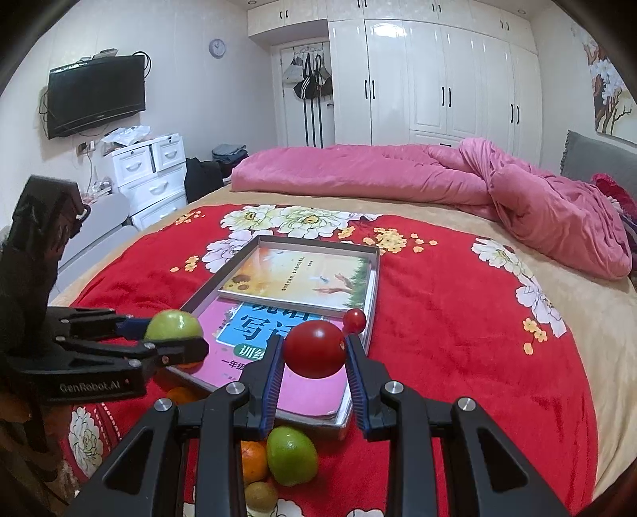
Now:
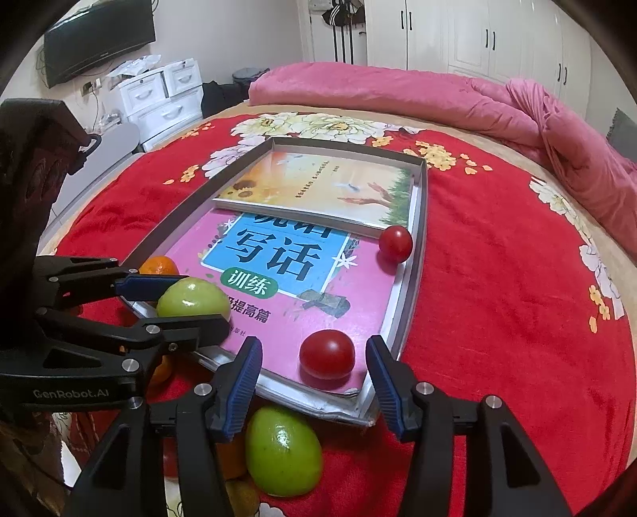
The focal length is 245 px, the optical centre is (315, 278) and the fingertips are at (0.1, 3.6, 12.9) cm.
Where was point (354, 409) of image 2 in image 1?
[333, 424]
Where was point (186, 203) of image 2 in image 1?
[198, 294]
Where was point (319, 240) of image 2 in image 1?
[301, 322]
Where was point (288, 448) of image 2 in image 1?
[295, 447]
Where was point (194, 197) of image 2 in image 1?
[203, 289]
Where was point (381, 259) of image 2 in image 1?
[344, 332]
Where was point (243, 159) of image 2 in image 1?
[237, 256]
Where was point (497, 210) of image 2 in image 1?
[438, 279]
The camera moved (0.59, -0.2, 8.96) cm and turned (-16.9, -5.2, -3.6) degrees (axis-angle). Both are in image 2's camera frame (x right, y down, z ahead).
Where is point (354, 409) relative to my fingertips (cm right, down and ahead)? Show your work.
In image 1: (333, 424)
Lens distortion: too large to triangulate
Estimated depth ~ 11.6 cm
Right of the camera ~ 2.1 cm
Down from the camera ~ 7.0 cm
From the fingertips = (right, down, depth) - fingertips = (2.1, 7.0, 11.6) - (0.1, 3.6, 12.9) = (2.0, 3.4, -1.3) cm
Between the fingers? no
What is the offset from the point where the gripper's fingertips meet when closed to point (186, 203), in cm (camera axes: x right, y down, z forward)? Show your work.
In image 1: (198, 294)
Lens distortion: too large to triangulate
Estimated depth ~ 22.4 cm
Right of the camera ~ -13.6 cm
Down from the camera ~ -8.0 cm
From the fingertips = (right, down, depth) - fingertips = (-13.6, -8.0, 22.4) - (0.1, 3.6, 12.9) = (-13.7, -11.6, 9.5) cm
Between the fingers? no
